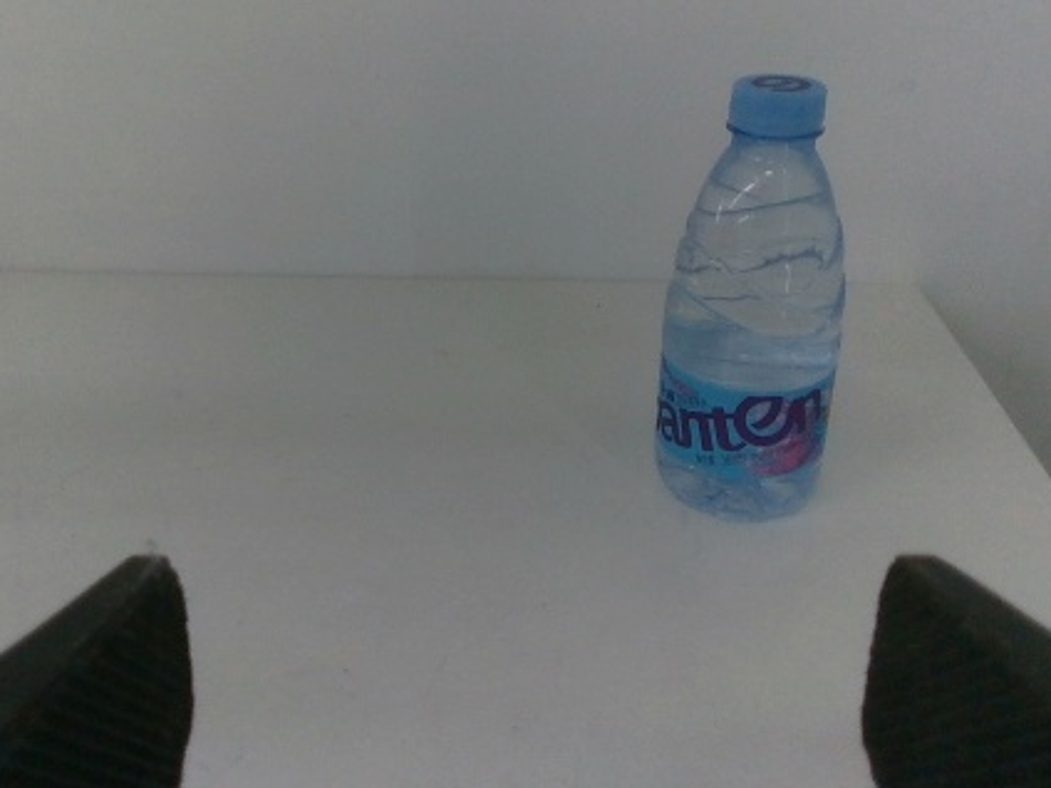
Question: Should a planner that only sees the left half of the picture be able to grasp the bottle at x=754, y=303?
(A) no (B) yes
Answer: (A)

Question: After a quarter turn to the left, which edge would the blue cap at x=777, y=102 be closer to, the top or bottom?
(A) bottom (B) top
Answer: (B)

